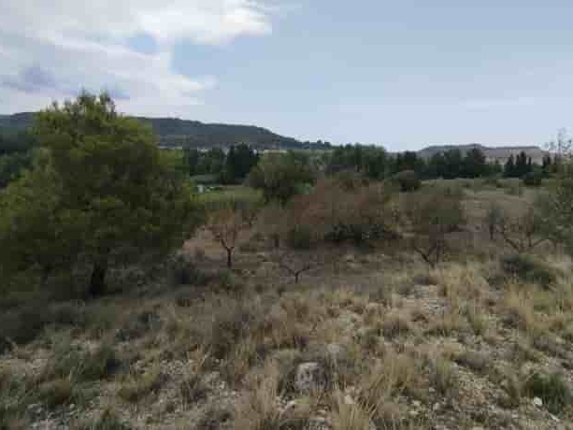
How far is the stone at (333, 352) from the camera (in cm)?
337.2
